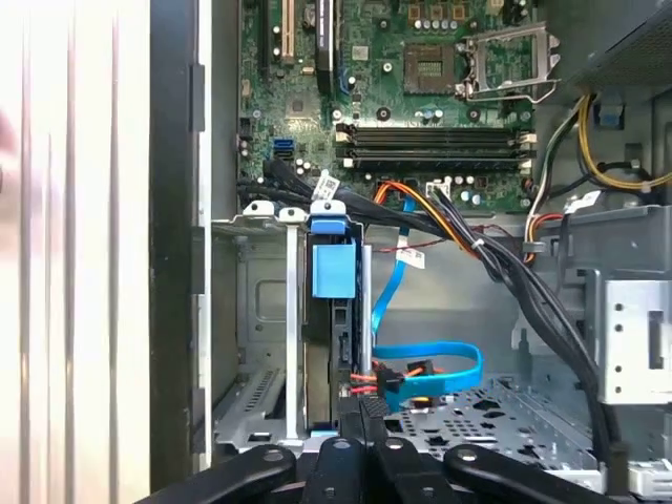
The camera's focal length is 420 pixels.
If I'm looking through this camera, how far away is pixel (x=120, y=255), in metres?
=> 0.366
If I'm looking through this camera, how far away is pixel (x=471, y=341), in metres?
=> 0.366
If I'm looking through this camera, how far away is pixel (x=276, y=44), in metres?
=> 0.341
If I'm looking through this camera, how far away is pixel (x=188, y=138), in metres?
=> 0.190
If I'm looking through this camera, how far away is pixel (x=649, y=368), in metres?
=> 0.201
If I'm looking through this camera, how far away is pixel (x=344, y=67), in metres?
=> 0.346
